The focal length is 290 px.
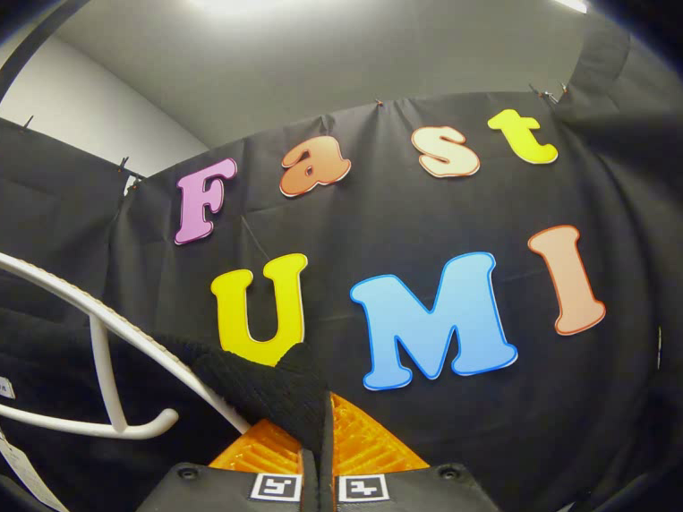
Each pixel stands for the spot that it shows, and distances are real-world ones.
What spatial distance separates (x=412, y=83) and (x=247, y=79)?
119.5cm

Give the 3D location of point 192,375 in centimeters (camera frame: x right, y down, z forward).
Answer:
(-7.1, 6.4, 11.3)

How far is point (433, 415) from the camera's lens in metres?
0.47

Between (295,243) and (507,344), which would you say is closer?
(507,344)

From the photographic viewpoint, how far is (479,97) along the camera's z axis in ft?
2.56

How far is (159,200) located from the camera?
931 mm

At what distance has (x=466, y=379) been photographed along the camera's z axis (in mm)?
493

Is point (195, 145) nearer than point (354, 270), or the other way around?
point (354, 270)

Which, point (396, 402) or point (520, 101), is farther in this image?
point (520, 101)

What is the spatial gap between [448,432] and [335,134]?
96.7cm

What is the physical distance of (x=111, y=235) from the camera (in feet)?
2.92

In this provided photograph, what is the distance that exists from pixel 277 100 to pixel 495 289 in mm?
2097

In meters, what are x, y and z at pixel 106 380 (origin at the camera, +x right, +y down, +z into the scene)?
(-0.135, 0.080, 0.108)

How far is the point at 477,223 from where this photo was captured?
0.62 m

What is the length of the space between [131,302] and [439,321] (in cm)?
90.5

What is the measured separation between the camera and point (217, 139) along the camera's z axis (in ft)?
7.13

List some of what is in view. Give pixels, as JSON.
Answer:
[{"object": "paper tag", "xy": [28, 475]}, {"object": "garment", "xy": [247, 382]}, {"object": "rail", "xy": [5, 77]}, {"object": "white hanger", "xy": [50, 337]}]

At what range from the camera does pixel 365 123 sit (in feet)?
2.78
